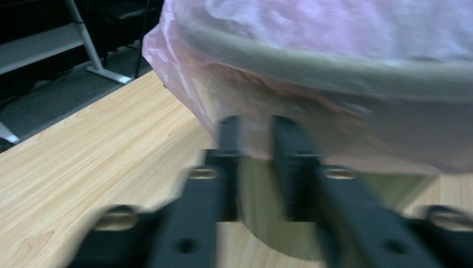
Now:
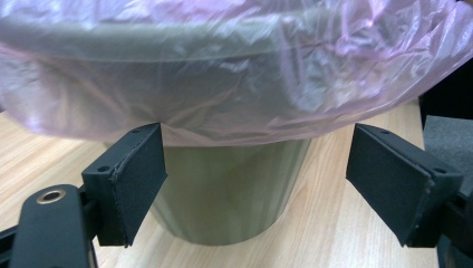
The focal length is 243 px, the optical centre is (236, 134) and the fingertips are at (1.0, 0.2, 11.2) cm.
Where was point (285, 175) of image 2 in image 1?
[408, 200]
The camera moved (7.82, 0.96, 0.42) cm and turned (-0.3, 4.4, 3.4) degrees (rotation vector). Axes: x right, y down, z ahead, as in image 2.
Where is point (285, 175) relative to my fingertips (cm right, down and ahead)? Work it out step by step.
Match in image 1: (408, 200)
Lens distortion: small
With the camera's turn undone = (408, 200) rotated by (0.3, -4.4, -3.4) degrees = (385, 186)
Parallax in x = 385 - 285 = 100 px
Pixels from centre = 385 - 236 = 149 px
Depth = (focal length · move right - pixels from centre · move ahead) / parallax = (243 · 7.82 - 149 · 0.42) / 100 = (1900.26 - 62.58) / 100 = 1837.68 / 100 = 18.4 cm
Right of the camera = (x - centre x) · depth / focal length = (285 - 236) · 18.4 / 243 = 3.7 cm
Down from the camera = (y - centre y) · depth / focal length = (175 - 134) · 18.4 / 243 = 3.1 cm
From the fingertips = (right, down, depth) - fingertips = (3.7, 3.1, 18.4) - (1.0, 0.2, 11.2) = (2.7, 2.9, 7.2) cm
Between the fingers? no
